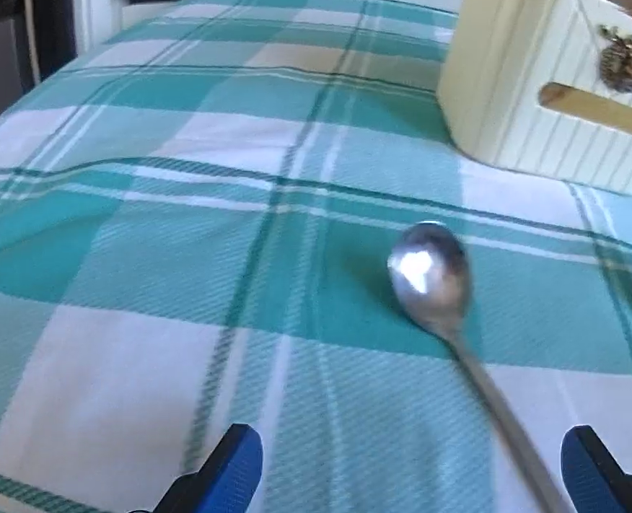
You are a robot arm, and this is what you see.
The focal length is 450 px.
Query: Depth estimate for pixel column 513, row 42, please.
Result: around 211 mm
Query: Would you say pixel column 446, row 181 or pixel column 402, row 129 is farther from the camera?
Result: pixel column 402, row 129
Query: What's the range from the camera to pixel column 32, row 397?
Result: around 134 mm
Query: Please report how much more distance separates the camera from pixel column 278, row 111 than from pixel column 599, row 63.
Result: around 89 mm
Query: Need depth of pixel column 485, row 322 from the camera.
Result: around 171 mm
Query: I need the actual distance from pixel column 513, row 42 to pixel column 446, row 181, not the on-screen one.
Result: around 91 mm
